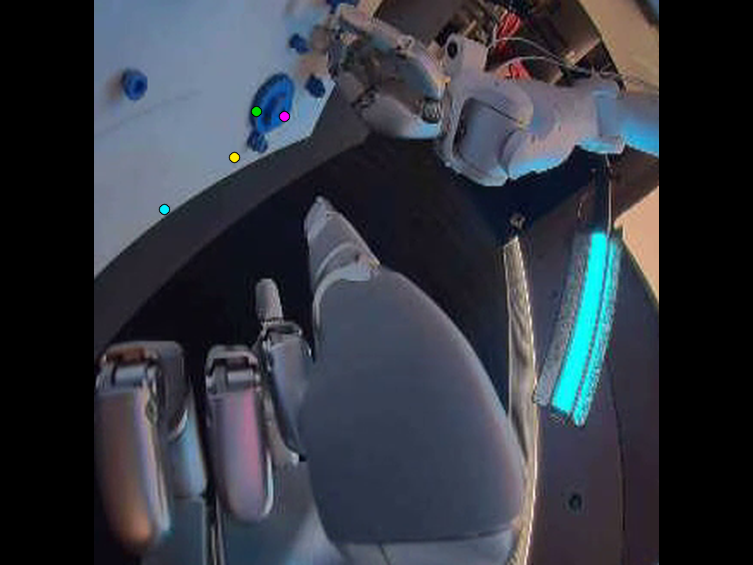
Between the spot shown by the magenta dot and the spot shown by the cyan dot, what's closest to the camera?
the spot shown by the cyan dot
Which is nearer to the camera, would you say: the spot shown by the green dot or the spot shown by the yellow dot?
the spot shown by the green dot
